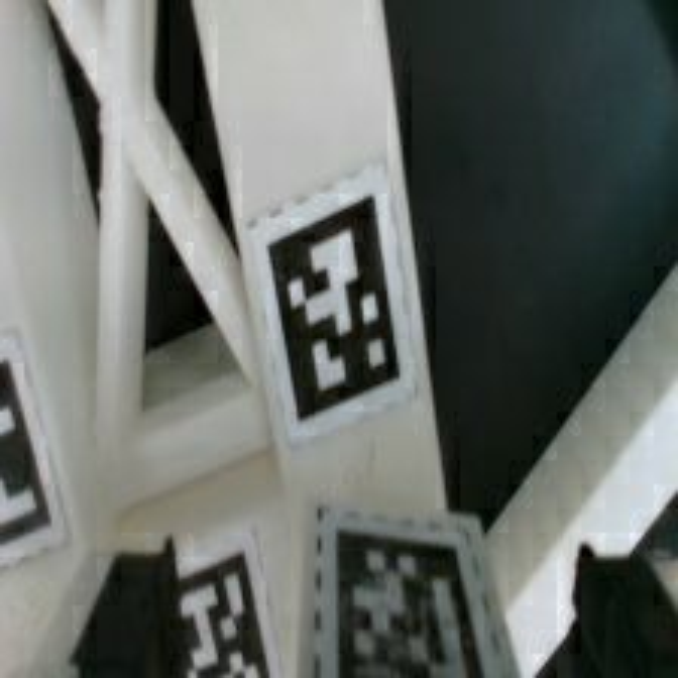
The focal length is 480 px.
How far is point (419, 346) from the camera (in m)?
0.088
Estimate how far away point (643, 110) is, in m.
0.178
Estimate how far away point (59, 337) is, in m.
0.096
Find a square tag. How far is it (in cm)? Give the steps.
Pixel: (331, 279)
Edge pixels: (266, 315), (401, 293)
Size in the image = √((401 − 266)² + (315 − 293)²) = 137 px
True size ≈ 2.5 cm
Depth = focal length × true size ÷ size in the image = 480 × 2.5 ÷ 137 = 8.8 cm
